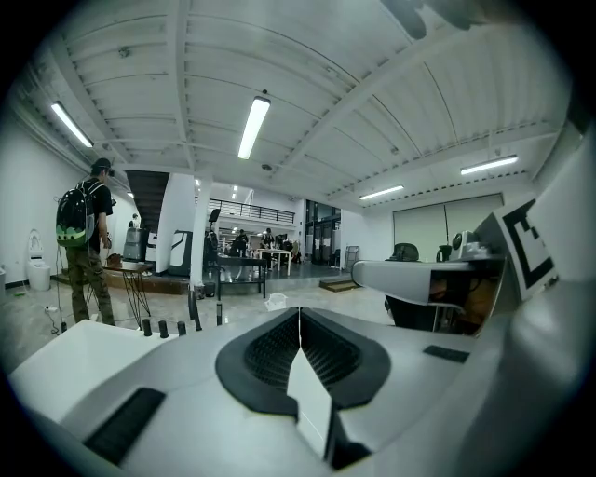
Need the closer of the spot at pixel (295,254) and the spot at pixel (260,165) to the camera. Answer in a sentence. The spot at pixel (260,165) is closer.
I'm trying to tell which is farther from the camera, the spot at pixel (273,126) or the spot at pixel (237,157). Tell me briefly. The spot at pixel (237,157), by depth.
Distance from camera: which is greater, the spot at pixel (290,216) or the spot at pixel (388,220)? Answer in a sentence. It's the spot at pixel (290,216).
